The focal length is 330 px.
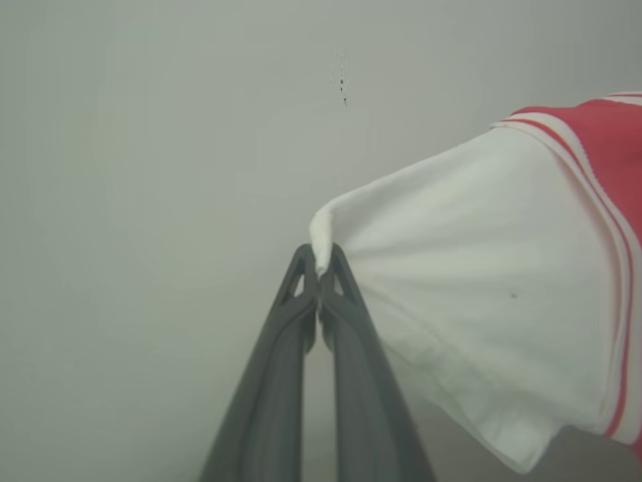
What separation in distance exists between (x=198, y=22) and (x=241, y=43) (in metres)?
0.061

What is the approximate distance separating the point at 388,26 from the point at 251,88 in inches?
8.85

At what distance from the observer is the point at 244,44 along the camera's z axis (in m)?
0.441

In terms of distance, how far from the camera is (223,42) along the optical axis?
436 mm

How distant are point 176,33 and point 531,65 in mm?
552

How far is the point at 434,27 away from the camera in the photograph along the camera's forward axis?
48.1cm

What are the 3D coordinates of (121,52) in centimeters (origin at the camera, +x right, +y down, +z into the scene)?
(-26.2, -24.7, 41.8)

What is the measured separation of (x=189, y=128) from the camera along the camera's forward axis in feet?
1.482

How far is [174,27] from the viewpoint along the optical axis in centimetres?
42.1

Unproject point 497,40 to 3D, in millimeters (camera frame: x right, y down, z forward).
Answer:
(283, -321, 498)

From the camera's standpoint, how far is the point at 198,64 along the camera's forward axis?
43.5 cm

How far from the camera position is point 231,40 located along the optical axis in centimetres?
43.7

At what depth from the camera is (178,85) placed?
1.433ft

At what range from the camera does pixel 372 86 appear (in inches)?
19.19

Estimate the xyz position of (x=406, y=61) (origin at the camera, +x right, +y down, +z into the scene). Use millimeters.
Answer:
(131, -274, 486)
